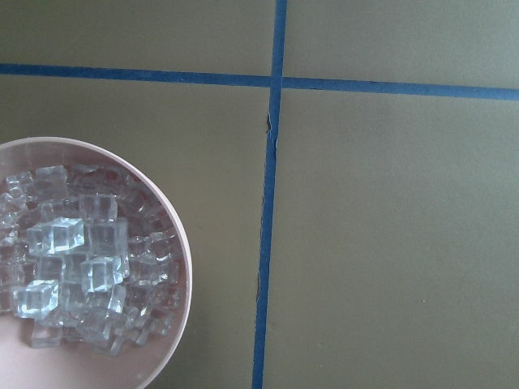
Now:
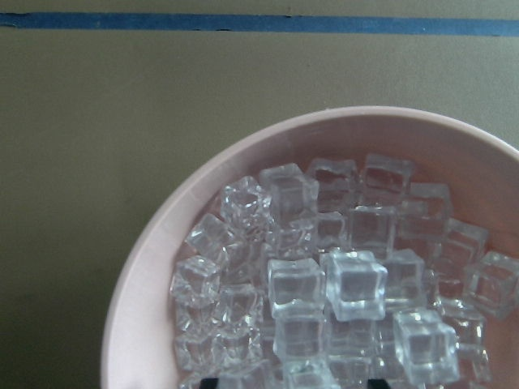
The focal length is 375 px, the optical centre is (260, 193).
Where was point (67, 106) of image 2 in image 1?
out of view
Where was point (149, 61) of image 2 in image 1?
[3, 93]
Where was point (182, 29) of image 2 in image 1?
[24, 74]
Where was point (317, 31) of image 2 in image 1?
[111, 78]
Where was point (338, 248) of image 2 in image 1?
[79, 217]
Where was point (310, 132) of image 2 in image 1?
[32, 148]
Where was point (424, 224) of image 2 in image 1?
[135, 207]
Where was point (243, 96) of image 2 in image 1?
[61, 119]
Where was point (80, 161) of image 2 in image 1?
out of view
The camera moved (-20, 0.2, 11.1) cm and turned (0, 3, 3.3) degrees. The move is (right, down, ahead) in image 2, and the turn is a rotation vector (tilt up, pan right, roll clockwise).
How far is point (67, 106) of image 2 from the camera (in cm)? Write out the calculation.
Same point in image 1: out of view, so can't triangulate
Depth by eye ≈ 23.3 cm
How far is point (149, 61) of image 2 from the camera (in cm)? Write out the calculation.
Same point in image 1: (3, 93)
Lens distortion: small
With the camera's turn undone = (3, 93) rotated by (0, -3, -3.3) degrees = (-33, 105)
Disparity in x = -33 - 149 = -182 px
Pixels from centre = -33 - 260 = -293 px
Depth = (focal length · move right - pixels from centre · move ahead) / disparity = (375 · (-20) - (-293) · 11.1) / (-182) = (-7500 - (-3252.3)) / (-182) = -4247.7 / (-182) = 23.3 cm
